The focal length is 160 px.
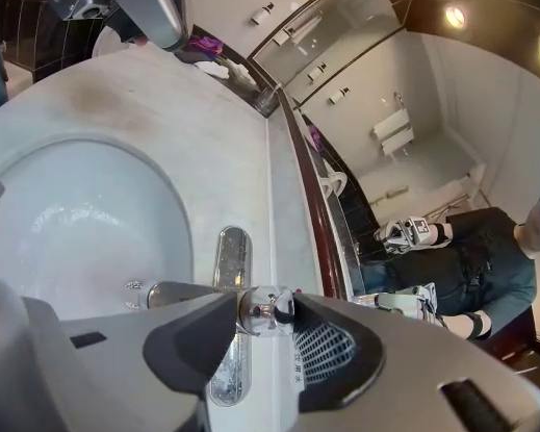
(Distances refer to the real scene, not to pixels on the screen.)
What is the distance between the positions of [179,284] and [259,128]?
0.608 metres

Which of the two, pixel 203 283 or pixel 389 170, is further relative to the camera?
pixel 389 170

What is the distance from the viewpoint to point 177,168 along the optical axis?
24.2 centimetres

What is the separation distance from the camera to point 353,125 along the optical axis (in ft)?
3.814

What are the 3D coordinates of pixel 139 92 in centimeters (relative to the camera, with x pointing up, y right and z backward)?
(27.7, -28.8, -22.8)

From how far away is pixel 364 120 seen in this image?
1105 millimetres

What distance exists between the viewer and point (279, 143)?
0.486 metres

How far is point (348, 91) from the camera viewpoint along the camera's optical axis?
936mm

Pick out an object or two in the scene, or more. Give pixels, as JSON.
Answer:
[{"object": "white oval basin", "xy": [66, 225]}]

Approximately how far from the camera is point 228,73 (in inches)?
23.19

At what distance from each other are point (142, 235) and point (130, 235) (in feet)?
0.050

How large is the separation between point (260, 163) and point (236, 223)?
0.231 meters

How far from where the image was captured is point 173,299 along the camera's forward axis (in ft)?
0.303

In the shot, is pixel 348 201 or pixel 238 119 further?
pixel 348 201

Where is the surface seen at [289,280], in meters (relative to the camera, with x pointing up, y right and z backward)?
(-0.112, 0.035, -0.260)

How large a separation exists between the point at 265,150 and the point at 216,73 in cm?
44.9

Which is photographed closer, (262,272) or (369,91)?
(262,272)

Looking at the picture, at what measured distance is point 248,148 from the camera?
1.435 feet
